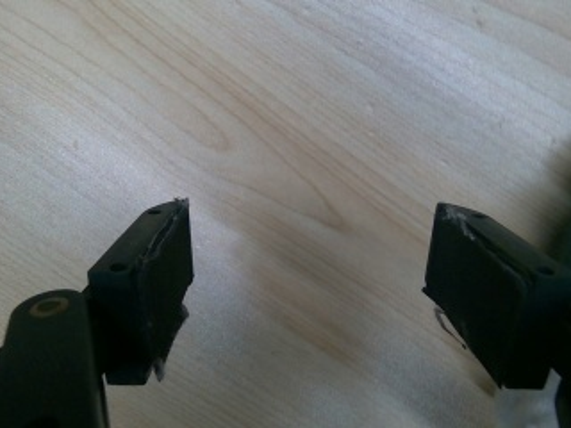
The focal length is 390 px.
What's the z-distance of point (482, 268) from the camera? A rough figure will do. The camera is 0.08 meters from point (482, 268).
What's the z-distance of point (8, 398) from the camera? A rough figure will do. The camera is 0.05 meters from point (8, 398).
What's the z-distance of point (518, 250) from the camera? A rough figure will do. The camera is 0.07 meters from point (518, 250).
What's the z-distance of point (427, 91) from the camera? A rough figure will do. The camera is 0.13 meters from point (427, 91).
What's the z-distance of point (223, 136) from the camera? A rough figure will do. The camera is 0.13 meters from point (223, 136).
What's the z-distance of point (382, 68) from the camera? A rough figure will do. The camera is 0.13 meters from point (382, 68).
